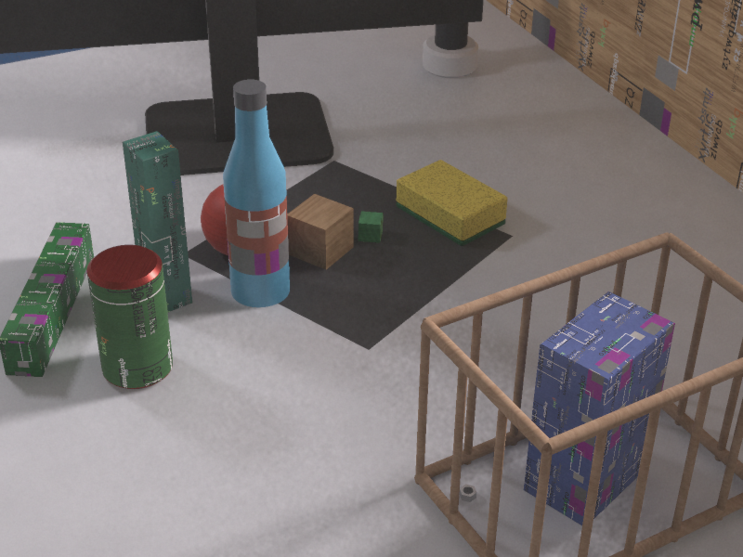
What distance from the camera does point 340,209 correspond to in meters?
1.319

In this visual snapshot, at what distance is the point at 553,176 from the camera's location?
4.830ft

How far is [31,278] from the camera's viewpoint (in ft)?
4.028

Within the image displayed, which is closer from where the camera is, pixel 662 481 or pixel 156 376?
pixel 662 481

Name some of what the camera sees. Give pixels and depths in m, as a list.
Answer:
- monitor (228, 54): 1.445 m
- box (46, 301): 1.198 m

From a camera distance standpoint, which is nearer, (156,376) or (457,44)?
(156,376)

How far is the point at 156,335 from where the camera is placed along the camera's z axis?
113.5 cm

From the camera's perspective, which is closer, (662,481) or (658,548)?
(658,548)

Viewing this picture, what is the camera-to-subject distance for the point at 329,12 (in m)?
1.466

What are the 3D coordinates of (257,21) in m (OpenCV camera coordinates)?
(-0.132, -0.297, 1.457)

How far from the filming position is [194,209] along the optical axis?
1409mm

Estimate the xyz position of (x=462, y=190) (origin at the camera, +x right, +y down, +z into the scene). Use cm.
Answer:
(9.9, -9.6, 137.7)

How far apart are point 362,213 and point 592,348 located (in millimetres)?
453

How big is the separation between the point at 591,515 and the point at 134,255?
46.4 centimetres

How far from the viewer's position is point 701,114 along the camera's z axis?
1.480 metres

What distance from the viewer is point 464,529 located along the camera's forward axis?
3.312 ft

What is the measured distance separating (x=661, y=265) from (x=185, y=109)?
72.0 centimetres

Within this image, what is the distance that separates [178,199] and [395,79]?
556mm
